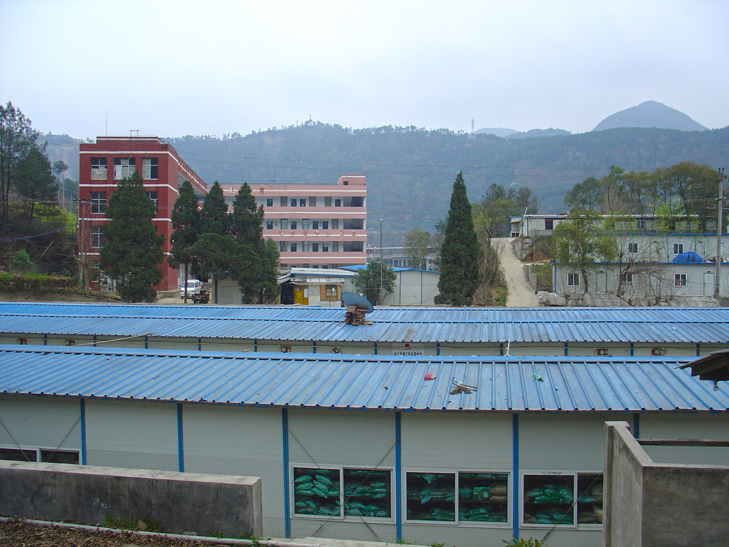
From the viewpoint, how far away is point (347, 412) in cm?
833

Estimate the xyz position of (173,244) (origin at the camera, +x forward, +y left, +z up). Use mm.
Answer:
(33562, 12347, 1873)

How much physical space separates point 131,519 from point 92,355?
6269 millimetres

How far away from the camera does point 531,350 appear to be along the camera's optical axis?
48.4 feet

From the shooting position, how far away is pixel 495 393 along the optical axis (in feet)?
28.0

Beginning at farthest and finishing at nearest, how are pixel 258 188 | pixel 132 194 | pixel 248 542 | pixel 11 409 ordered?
1. pixel 258 188
2. pixel 132 194
3. pixel 11 409
4. pixel 248 542

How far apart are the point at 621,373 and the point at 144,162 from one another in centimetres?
4308

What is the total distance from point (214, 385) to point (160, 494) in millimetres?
3220

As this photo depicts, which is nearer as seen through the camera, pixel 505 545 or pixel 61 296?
pixel 505 545

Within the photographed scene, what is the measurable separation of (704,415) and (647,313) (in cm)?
1086

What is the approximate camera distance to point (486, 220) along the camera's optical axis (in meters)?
50.9

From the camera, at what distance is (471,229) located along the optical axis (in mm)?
34219

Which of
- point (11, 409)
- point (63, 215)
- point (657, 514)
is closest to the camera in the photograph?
point (657, 514)

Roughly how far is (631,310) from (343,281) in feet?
89.6

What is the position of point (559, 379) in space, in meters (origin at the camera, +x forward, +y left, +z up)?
(9.08, -3.41, -1.85)

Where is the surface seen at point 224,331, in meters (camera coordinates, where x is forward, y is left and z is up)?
(17.03, 4.60, -1.89)

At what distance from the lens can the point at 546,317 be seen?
56.8 feet

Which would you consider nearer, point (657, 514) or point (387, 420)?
point (657, 514)

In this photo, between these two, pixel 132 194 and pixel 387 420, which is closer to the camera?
pixel 387 420

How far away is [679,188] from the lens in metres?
57.3

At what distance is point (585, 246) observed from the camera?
36.9 metres

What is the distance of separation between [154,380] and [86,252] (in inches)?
1212

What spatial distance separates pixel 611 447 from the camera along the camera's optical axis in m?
5.96
